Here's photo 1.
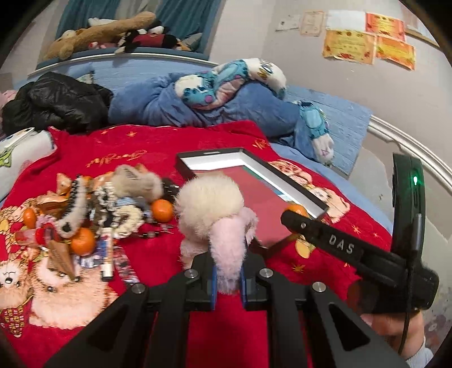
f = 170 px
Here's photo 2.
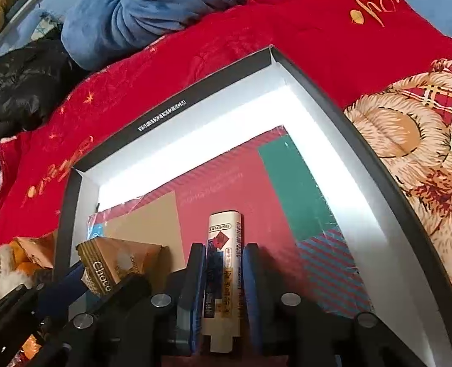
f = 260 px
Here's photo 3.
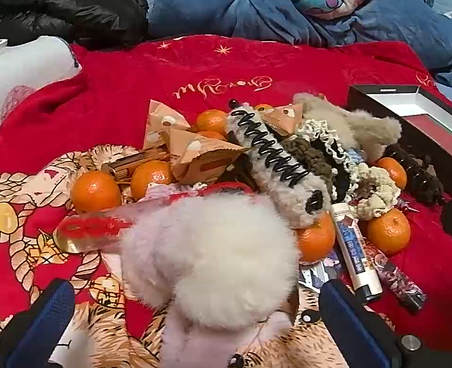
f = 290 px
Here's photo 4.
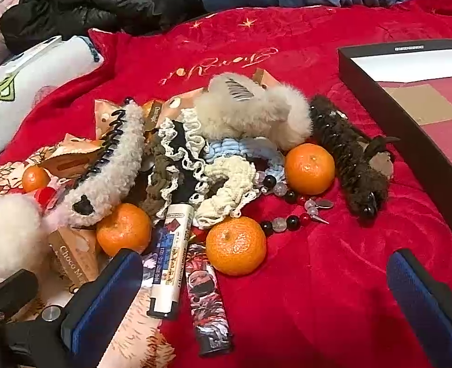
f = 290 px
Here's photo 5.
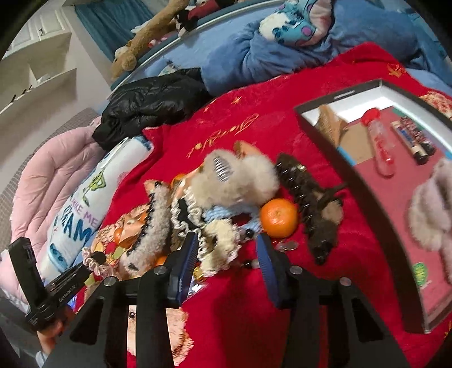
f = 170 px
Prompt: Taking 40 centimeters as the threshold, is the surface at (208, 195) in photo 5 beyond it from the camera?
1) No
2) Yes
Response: 1

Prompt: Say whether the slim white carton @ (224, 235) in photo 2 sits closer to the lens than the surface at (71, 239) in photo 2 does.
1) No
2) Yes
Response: 2

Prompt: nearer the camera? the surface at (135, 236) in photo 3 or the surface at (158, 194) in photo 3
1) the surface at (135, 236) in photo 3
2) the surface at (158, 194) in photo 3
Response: 1

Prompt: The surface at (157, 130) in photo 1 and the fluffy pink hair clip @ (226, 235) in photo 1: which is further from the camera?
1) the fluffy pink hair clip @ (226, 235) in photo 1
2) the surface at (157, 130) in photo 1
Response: 2

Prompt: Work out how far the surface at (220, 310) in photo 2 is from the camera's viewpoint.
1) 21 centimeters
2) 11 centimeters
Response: 2

